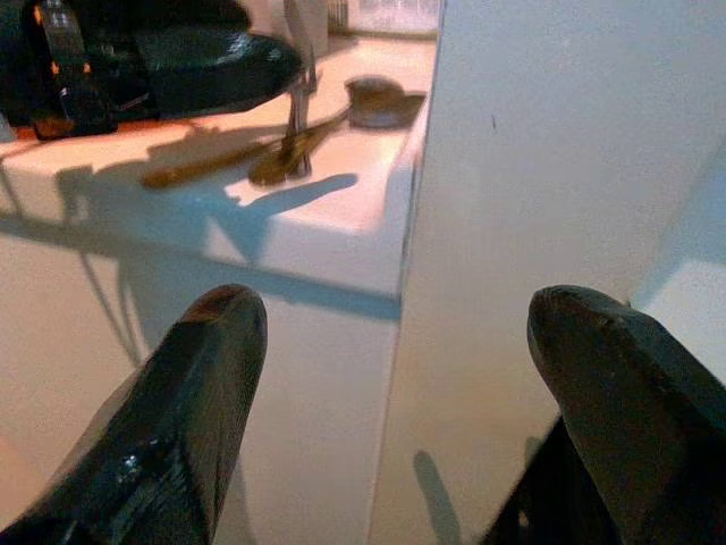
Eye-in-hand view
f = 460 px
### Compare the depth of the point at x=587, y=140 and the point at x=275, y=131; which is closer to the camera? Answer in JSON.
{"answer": "point at x=587, y=140"}

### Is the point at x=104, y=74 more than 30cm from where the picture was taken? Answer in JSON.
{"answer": false}

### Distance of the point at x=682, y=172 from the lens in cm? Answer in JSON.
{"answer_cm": 14.4}

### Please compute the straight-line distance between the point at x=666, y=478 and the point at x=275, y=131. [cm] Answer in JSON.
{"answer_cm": 25.6}

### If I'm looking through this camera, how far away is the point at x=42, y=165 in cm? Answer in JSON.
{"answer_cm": 24.8}

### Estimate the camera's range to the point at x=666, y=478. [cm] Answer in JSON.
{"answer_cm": 6.3}

